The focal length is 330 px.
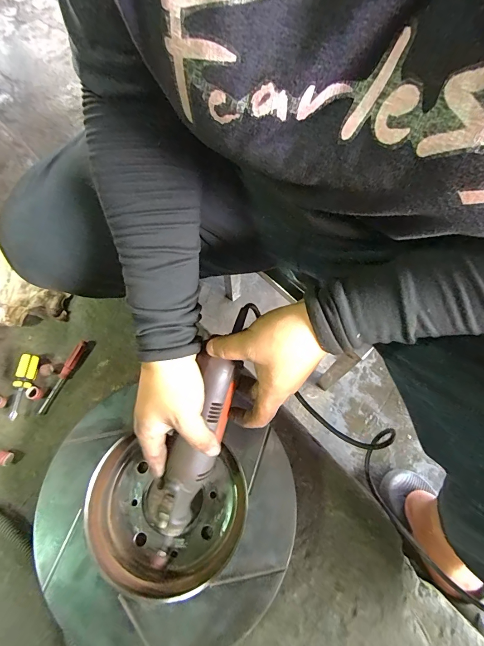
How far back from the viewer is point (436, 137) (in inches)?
5.27

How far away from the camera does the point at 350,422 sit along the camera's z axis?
63.3cm

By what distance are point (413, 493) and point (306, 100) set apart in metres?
0.60

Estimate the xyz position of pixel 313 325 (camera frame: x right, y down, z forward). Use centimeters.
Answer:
(5.2, 0.2, 24.2)

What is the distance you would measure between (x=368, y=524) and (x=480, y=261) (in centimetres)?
31.4

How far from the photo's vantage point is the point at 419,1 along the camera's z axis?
0.12 m

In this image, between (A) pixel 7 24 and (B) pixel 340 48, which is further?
(A) pixel 7 24

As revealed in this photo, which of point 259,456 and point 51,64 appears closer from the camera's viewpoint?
point 259,456

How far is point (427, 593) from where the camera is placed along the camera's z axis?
1.150 ft

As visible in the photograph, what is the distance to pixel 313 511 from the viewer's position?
370 millimetres

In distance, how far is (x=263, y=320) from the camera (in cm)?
26.1

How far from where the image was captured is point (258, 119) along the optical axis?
0.17 meters

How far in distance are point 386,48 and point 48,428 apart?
47.3cm

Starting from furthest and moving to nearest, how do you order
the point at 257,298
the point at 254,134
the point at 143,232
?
the point at 257,298 > the point at 143,232 > the point at 254,134

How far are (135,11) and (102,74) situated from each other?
0.09 m

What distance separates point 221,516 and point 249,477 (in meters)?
0.06

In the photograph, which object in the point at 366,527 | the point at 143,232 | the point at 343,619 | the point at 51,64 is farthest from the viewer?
the point at 51,64

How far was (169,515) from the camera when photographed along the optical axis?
0.31m

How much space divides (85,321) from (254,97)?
0.40 m

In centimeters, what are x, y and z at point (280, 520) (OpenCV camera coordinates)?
(3.8, 19.3, 32.7)

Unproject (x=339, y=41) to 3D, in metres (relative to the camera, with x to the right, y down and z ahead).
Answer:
(0.037, -0.107, 0.128)

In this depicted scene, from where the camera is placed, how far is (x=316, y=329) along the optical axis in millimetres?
242
